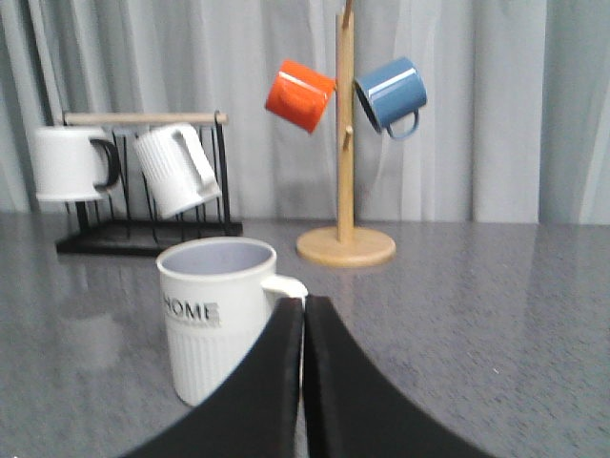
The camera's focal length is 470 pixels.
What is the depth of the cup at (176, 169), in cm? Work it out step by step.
Real size ≈ 10.3 cm
Endpoints: (159, 128), (192, 207)
Size in pixels = √((192 − 159)² + (207 − 128)²) = 86 px
Distance from the camera = focal length × real size / size in pixels = 470 × 10.3 / 86 = 56.3 cm
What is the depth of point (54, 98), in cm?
82.5
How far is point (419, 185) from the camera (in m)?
0.76
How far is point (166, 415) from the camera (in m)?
0.32
